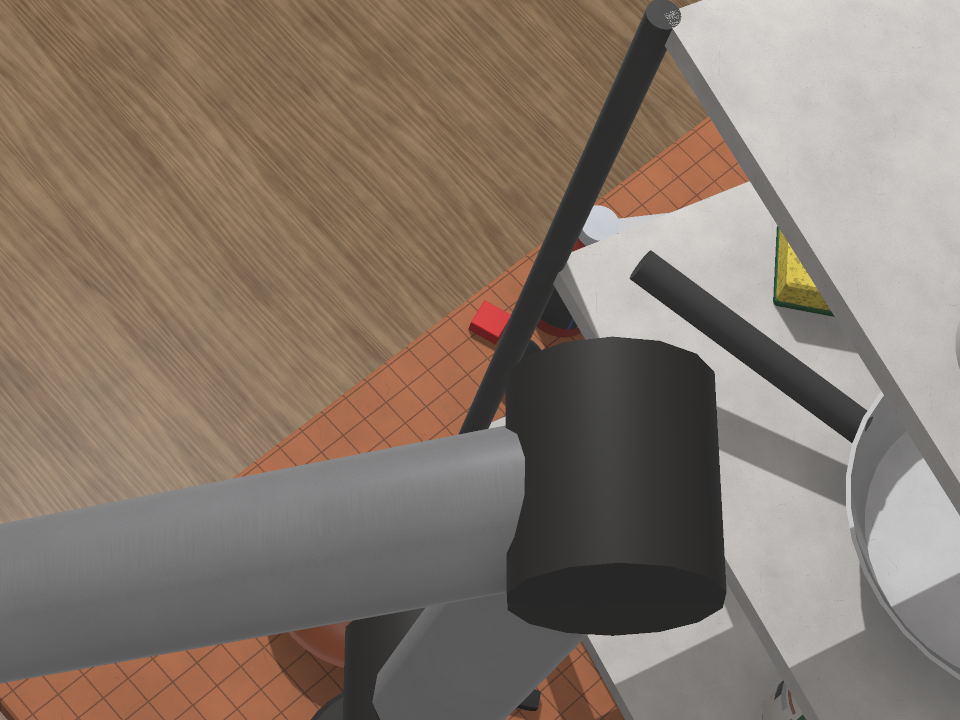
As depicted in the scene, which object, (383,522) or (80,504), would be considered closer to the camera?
(383,522)

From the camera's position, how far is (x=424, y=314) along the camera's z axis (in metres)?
2.580

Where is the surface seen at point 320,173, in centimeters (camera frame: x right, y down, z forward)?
(-20.4, -23.8, 263.9)

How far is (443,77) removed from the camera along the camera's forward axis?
273.6 centimetres

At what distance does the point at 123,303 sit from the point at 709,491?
65.86 inches

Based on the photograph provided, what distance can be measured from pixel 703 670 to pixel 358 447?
1.007ft

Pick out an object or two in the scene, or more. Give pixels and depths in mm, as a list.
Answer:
- block (489,322): 1618 mm

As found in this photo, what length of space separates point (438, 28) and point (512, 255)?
35.0cm

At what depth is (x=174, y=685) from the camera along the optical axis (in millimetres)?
1462

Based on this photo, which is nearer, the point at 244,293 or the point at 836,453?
the point at 836,453

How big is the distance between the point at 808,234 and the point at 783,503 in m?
0.287

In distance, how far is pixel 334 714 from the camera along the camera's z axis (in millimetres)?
1439

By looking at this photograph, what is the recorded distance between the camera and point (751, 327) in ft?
4.150

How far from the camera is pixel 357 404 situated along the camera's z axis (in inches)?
62.28

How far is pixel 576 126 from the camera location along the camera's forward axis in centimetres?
274.2

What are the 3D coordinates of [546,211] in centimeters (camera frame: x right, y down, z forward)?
(8.6, -19.2, 267.7)

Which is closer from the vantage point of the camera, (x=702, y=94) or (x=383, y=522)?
(x=383, y=522)

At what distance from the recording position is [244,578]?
0.955 m
